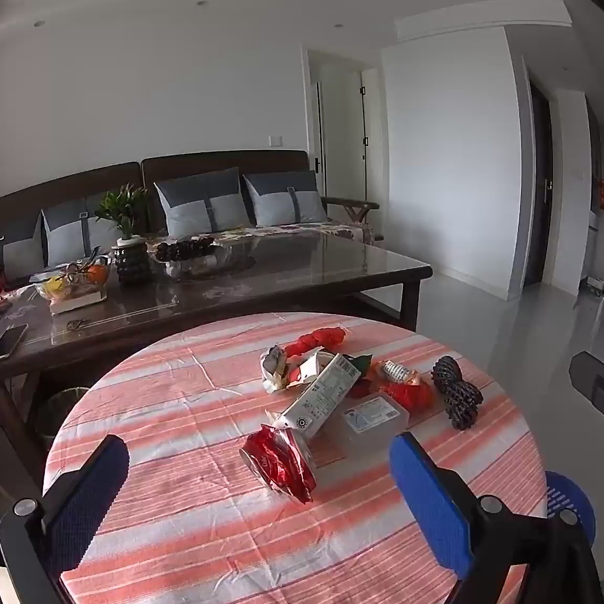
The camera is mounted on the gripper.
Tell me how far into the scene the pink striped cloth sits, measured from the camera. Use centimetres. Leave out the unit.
20.8
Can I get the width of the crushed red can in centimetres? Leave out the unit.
5.2
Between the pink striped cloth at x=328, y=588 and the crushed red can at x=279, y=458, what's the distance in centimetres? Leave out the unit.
13.2
